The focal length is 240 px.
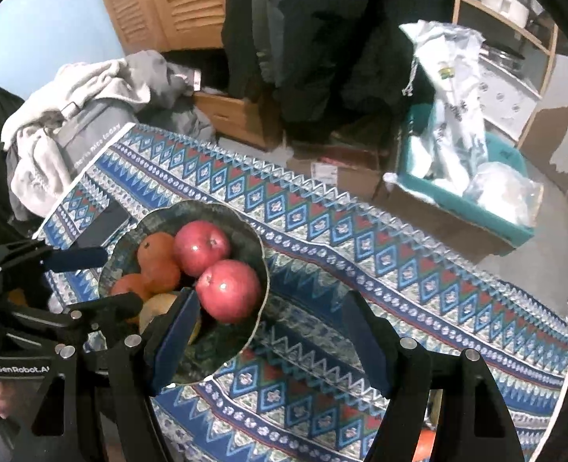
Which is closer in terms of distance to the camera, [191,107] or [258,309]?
[258,309]

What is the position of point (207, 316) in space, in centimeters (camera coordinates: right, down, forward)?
(-9.2, 10.5, 27.5)

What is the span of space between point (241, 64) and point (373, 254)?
1.729ft

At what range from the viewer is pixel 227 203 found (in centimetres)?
36.2

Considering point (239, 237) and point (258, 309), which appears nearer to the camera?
point (258, 309)

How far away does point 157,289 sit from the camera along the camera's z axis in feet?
0.803

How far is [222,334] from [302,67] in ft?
1.551

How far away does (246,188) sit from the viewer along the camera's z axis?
1.190 ft

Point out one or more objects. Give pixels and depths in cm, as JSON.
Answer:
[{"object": "grey bag", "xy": [94, 130], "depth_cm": 42.0}]

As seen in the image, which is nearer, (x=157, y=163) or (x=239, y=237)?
(x=239, y=237)

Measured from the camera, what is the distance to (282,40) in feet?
1.240

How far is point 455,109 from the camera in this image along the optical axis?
314 millimetres

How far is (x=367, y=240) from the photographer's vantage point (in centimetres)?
29.0

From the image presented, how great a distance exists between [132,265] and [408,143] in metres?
0.523

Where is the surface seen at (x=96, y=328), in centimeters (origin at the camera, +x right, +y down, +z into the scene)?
(-10.4, 5.5, 9.8)

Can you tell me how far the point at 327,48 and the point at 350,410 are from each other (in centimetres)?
56.6

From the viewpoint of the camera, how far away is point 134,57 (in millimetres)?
564

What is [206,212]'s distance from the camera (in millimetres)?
310
